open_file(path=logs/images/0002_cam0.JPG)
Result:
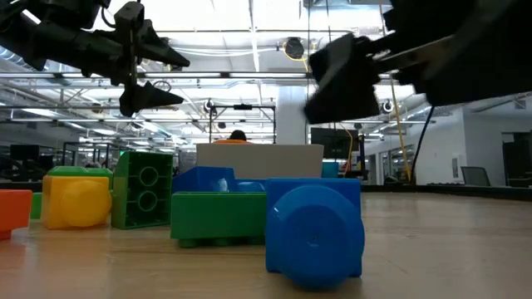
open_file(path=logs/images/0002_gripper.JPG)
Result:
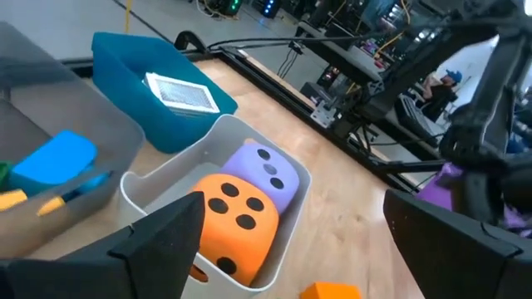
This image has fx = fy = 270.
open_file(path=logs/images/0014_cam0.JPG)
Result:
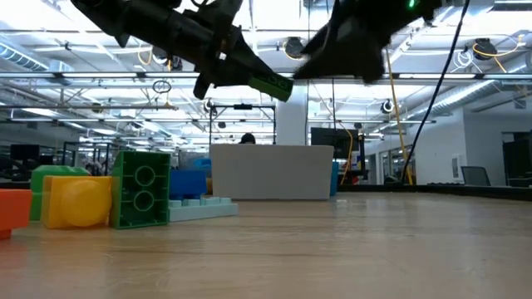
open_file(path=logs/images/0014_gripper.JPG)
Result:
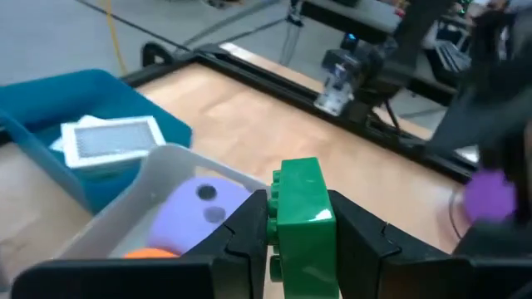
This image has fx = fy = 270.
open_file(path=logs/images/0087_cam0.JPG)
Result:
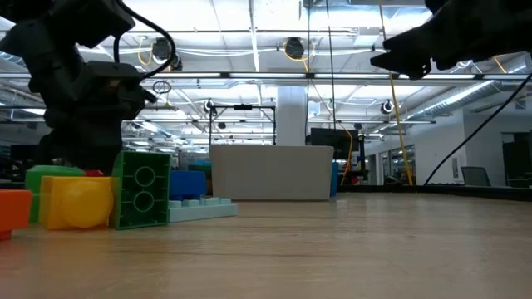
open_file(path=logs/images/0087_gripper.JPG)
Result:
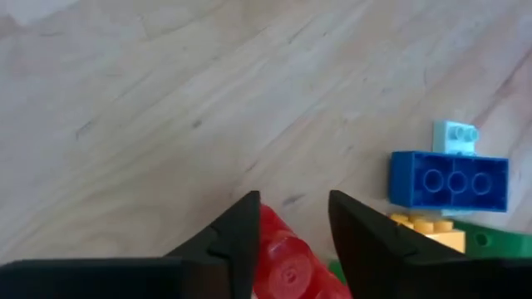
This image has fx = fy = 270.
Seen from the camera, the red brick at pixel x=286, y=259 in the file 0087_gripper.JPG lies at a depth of 89 mm.
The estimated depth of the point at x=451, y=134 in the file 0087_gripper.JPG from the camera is 183 mm.
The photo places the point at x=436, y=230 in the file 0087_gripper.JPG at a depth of 148 mm.
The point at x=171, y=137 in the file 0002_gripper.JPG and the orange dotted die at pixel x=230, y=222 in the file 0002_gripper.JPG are 172 mm apart.
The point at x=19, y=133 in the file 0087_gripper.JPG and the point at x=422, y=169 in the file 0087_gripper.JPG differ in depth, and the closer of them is the point at x=19, y=133 in the file 0087_gripper.JPG.
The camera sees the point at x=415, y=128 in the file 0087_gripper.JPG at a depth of 181 mm.
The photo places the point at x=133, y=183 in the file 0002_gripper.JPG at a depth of 219 mm.
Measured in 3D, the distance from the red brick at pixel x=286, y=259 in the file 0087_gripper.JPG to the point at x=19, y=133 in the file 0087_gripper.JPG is 106 mm.
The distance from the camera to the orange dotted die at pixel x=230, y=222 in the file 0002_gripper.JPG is 209 mm.
